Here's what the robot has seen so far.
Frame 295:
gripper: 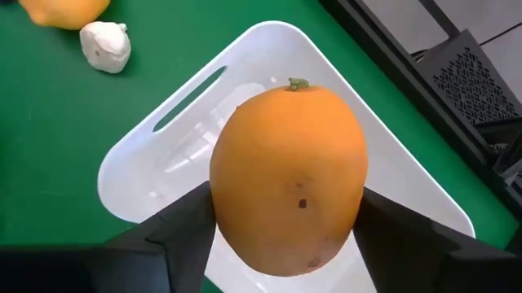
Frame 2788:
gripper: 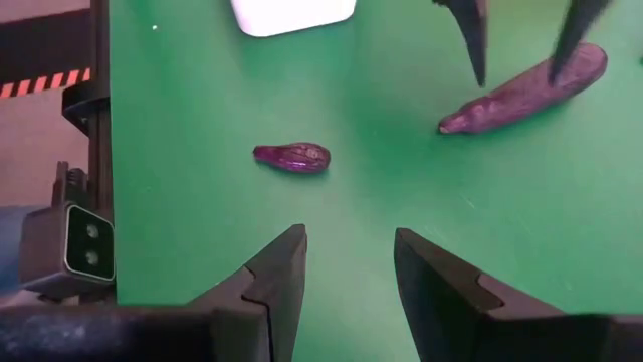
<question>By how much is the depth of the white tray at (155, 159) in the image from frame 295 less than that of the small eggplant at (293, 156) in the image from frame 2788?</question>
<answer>5.0 centimeters</answer>
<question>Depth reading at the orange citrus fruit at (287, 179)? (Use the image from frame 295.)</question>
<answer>~7.7 centimeters</answer>
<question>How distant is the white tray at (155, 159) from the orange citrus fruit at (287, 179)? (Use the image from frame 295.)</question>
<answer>~15.2 centimeters</answer>
